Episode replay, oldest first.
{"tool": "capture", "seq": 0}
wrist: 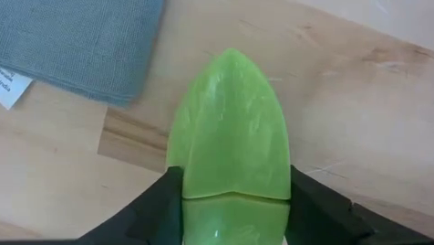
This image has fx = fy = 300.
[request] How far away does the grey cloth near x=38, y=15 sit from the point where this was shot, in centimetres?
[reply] roughly 10.1 centimeters
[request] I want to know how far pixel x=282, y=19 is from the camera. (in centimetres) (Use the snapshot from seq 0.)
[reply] roughly 11.7 centimeters
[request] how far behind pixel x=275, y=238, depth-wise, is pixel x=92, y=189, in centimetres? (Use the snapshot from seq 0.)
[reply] roughly 4.0 centimeters
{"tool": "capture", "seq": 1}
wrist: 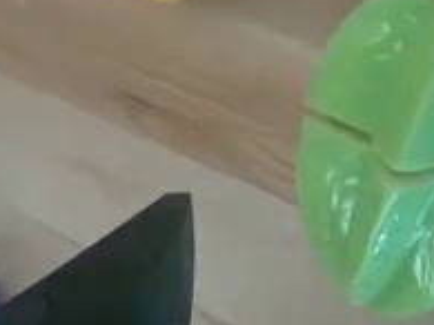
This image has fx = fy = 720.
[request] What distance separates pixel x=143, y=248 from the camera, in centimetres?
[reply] roughly 8.6 centimeters
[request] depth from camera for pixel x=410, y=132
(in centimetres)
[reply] roughly 13.8 centimeters
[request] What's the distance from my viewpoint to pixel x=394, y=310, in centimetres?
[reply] roughly 15.9 centimeters
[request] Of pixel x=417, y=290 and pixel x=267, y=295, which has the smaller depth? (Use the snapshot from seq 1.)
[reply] pixel x=417, y=290
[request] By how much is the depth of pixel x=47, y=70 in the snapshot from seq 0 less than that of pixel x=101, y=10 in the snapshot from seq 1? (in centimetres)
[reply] 11.3 centimeters
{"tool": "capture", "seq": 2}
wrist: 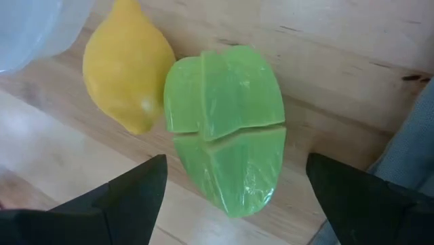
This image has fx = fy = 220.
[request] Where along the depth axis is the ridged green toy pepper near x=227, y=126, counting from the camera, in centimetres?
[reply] roughly 8.0 centimeters
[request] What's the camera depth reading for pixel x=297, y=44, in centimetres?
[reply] roughly 9.9 centimeters
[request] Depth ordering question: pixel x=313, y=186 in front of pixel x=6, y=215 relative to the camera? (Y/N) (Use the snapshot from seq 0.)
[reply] Y
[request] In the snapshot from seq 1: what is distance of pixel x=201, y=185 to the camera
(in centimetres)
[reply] roughly 21.5 centimeters
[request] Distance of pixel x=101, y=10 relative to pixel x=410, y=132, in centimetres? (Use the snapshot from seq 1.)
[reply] roughly 11.5 centimeters
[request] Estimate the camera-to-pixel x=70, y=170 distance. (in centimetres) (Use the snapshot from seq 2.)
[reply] roughly 18.9 centimeters
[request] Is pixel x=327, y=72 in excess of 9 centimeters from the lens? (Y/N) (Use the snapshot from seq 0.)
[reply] Y
